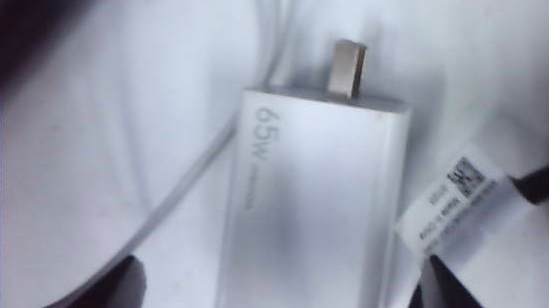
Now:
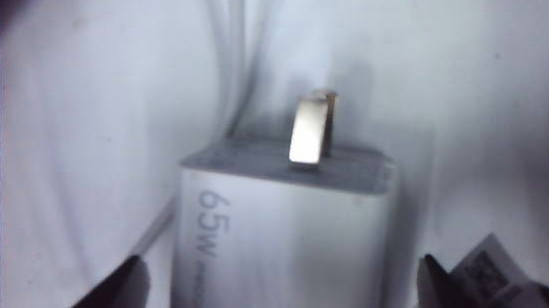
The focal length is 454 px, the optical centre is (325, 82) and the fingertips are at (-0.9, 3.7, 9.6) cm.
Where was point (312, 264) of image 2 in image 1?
[342, 166]
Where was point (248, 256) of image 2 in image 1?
[292, 159]
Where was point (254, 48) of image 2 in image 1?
[289, 12]
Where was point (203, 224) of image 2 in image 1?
[258, 135]
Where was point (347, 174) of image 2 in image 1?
[372, 103]
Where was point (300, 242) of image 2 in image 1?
[333, 149]
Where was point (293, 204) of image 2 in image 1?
[329, 119]
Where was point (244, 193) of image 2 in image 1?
[292, 110]
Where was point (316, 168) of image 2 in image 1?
[348, 99]
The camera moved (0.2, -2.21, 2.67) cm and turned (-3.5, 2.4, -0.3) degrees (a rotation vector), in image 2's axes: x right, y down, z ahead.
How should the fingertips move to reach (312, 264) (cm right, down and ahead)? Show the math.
Same point in image 1: (342, 166)
Lens distortion: small
With the camera's turn undone = (342, 166) rotated by (3.5, -2.4, 0.3) degrees = (323, 138)
Shift in y = 138 − 264 = -126 px
Pixels from centre = 138 − 82 = 56 px
Depth = (focal length × move down − pixels from centre × move ahead) ÷ shift = (454 × (-2.21) − 56 × 2.67) ÷ (-126) = (-1003.34 − 149.52) ÷ (-126) = -1152.86 ÷ (-126) = 9.1 cm
Right of the camera = (x − centre x) × depth ÷ focal length = (312 − 325) × 9.1 ÷ 454 = -0.3 cm
Down from the camera = (y − centre y) × depth ÷ focal length = (264 − 82) × 9.1 ÷ 454 = 3.6 cm
From the fingertips = (right, down, depth) − fingertips = (-0.3, 3.6, 9.1) − (-0.9, 3.7, 9.6) = (0.6, -0.1, -0.5) cm
Between the fingers? yes
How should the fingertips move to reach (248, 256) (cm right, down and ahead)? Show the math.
Same point in image 1: (292, 159)
Lens distortion: small
With the camera's turn undone = (292, 159) rotated by (3.5, -2.4, 0.3) degrees = (273, 131)
Shift in y = 131 − 256 = -125 px
Pixels from centre = 131 − 82 = 49 px
Depth = (focal length × move down − pixels from centre × move ahead) ÷ shift = (454 × (-2.21) − 49 × 2.67) ÷ (-125) = (-1003.34 − 130.83) ÷ (-125) = -1134.17 ÷ (-125) = 9.1 cm
Right of the camera = (x − centre x) × depth ÷ focal length = (248 − 325) × 9.1 ÷ 454 = -1.5 cm
Down from the camera = (y − centre y) × depth ÷ focal length = (256 − 82) × 9.1 ÷ 454 = 3.5 cm
From the fingertips = (right, down, depth) − fingertips = (-1.5, 3.5, 9.1) − (-0.9, 3.7, 9.6) = (-0.6, -0.2, -0.5) cm
Between the fingers? yes
